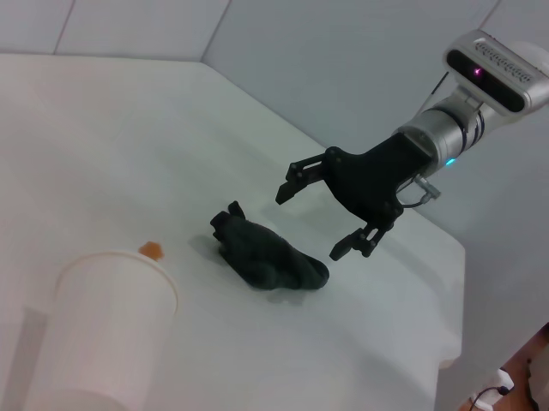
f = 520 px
| table position in the image | (257, 342) |
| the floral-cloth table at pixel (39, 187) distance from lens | Floral-cloth table not found. |
